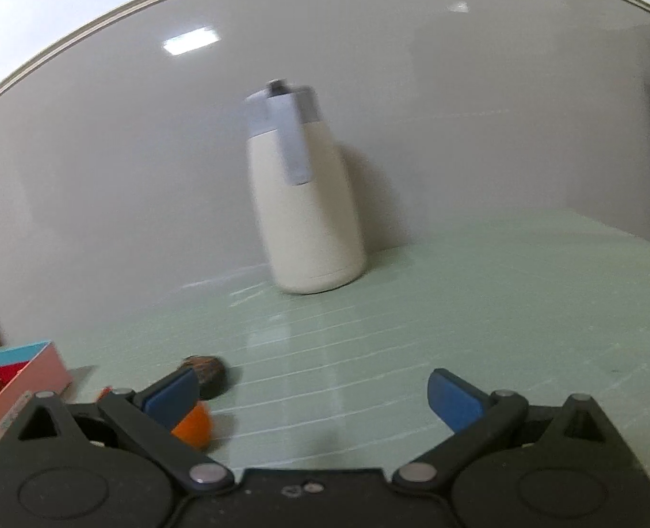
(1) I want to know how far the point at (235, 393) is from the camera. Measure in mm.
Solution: 281 mm
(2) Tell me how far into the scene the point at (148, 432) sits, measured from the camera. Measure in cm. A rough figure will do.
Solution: 6 cm
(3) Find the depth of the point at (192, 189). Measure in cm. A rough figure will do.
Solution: 54 cm
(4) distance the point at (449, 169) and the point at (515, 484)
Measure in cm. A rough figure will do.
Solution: 58 cm
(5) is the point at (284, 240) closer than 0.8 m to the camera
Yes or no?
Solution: yes
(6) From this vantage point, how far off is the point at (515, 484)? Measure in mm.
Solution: 46 mm
